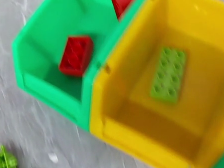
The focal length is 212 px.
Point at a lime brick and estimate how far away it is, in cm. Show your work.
Location: (167, 74)
Endpoints: (155, 71), (182, 78)
Span in the image = √((182 - 155)² + (78 - 71)²) = 28 px
True span ≈ 3.2 cm
Distance from the camera = focal length × true span / span in the image = 212 × 3.2 / 28 = 24.2 cm
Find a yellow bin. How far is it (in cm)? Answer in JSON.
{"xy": [140, 144], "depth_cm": 19.3}
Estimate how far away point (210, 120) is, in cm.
22.1
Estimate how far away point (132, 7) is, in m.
0.191
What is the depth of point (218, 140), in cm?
14.9
